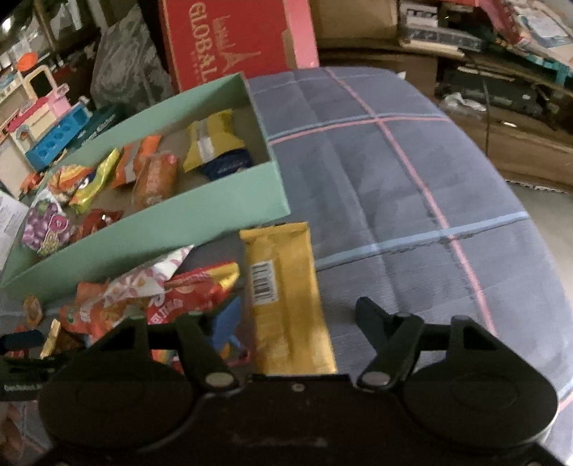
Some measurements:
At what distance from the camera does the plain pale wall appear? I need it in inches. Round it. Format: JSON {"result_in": null}
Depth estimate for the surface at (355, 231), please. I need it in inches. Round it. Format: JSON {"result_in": 8}
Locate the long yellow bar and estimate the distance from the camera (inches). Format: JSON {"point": [283, 297], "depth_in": 6}
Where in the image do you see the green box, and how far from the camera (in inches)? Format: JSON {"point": [150, 229], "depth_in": 7}
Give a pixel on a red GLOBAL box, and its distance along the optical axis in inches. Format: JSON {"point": [229, 40], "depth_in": 17}
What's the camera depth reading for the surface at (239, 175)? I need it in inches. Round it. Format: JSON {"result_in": 7}
